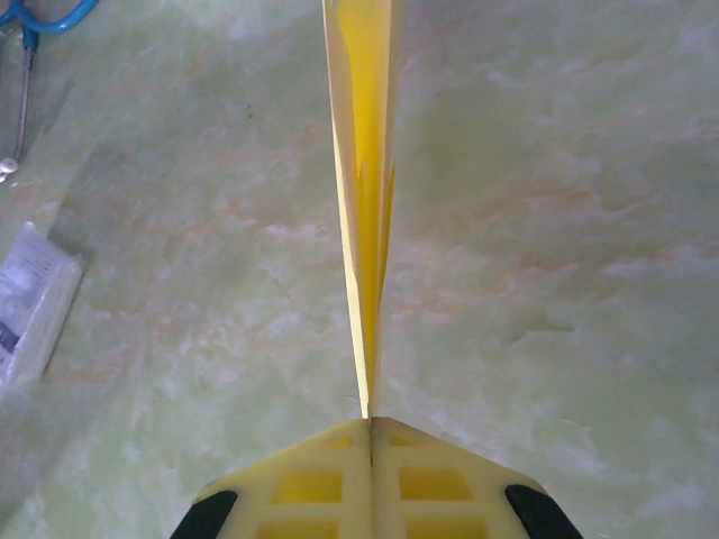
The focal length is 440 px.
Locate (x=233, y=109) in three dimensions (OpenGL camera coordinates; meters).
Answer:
(-0.086, 0.106, -0.287)

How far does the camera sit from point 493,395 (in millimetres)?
193

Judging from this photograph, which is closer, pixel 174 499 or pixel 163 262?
pixel 174 499

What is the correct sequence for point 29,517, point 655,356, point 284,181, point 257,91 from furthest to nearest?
point 29,517
point 257,91
point 284,181
point 655,356

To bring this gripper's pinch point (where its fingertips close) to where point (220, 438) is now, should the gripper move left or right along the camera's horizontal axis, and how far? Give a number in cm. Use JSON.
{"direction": "left", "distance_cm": 8.3}

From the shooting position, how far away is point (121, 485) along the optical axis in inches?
10.88

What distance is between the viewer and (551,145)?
200mm

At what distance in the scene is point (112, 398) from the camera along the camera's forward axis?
0.957 ft

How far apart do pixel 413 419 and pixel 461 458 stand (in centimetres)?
14.0

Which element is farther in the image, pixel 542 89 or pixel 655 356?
pixel 542 89

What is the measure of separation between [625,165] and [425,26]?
12.9 centimetres

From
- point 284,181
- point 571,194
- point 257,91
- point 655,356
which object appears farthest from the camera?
point 257,91

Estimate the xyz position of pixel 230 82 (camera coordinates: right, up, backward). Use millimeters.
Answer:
(-89, 126, -292)

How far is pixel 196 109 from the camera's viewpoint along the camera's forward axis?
302mm

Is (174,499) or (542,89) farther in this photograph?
(174,499)

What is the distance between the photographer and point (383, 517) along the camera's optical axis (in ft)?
0.188

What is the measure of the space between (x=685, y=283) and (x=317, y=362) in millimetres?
169

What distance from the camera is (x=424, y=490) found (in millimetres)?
73

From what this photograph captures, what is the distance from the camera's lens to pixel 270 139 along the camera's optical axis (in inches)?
10.62

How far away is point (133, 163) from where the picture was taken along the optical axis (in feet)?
1.054

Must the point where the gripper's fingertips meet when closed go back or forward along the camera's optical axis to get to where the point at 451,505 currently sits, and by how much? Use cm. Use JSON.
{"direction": "back", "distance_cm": 3.4}

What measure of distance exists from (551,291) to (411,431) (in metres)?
0.131

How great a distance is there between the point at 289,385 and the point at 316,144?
0.138 meters

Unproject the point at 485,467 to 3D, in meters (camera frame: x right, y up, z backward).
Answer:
(0.020, -0.032, -0.069)

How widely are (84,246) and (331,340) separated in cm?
22.6

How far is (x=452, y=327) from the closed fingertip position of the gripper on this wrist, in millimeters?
120

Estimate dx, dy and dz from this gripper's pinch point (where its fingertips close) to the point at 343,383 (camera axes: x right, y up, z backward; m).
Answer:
(-0.012, -0.021, -0.131)
